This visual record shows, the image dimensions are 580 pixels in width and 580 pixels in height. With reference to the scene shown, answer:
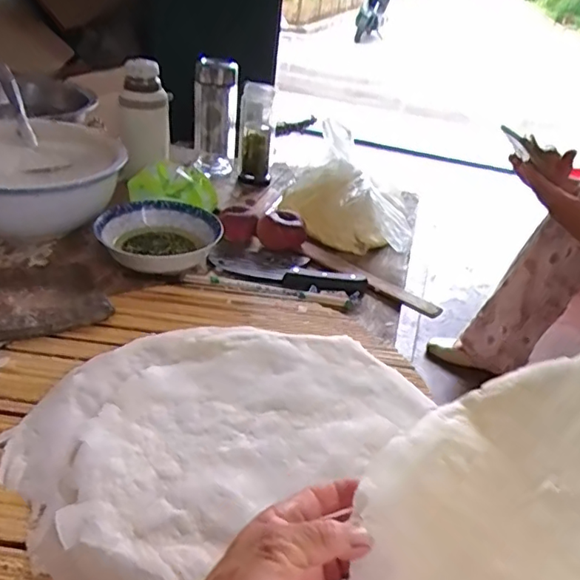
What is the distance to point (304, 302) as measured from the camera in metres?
0.753

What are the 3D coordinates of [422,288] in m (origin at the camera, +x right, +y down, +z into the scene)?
(0.454, -0.006, 1.931)

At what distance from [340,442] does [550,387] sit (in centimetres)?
19.0

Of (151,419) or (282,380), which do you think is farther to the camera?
(282,380)

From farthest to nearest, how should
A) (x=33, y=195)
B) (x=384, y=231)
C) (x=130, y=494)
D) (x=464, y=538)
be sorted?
1. (x=384, y=231)
2. (x=33, y=195)
3. (x=130, y=494)
4. (x=464, y=538)

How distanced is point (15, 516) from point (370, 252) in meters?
0.648

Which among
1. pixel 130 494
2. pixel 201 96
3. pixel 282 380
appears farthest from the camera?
pixel 201 96

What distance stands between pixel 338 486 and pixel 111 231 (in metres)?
0.600

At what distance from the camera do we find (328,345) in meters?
0.638

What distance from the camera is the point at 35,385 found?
570mm

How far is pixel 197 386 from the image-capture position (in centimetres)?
56.7

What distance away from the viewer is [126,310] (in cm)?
71.0

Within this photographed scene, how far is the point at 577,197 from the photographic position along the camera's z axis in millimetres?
927

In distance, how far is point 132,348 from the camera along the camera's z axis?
2.051 ft

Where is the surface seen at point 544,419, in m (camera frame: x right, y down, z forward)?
(0.183, 0.093, 0.403)

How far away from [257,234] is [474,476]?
595 millimetres

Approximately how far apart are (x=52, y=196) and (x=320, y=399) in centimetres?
52.9

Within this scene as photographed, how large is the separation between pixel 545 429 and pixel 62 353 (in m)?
0.483

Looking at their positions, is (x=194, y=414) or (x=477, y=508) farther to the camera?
(x=194, y=414)

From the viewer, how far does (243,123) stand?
3.695ft

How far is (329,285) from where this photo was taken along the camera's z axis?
2.581 ft

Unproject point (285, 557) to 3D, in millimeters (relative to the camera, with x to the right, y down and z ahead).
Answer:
(-2, 147, 308)

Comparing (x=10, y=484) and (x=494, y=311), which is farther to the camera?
(x=494, y=311)
